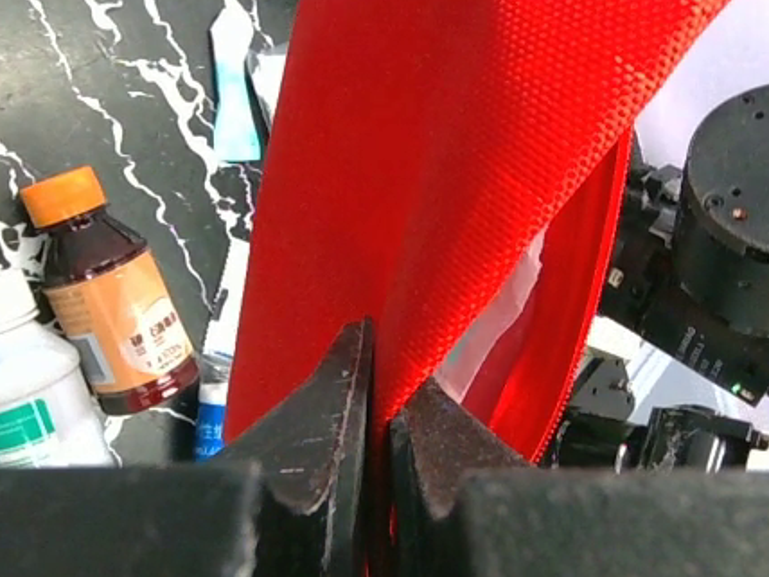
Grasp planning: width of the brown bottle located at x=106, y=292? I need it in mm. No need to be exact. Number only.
41

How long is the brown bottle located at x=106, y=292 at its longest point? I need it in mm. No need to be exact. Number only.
99

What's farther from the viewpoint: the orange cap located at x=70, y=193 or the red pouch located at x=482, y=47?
orange cap

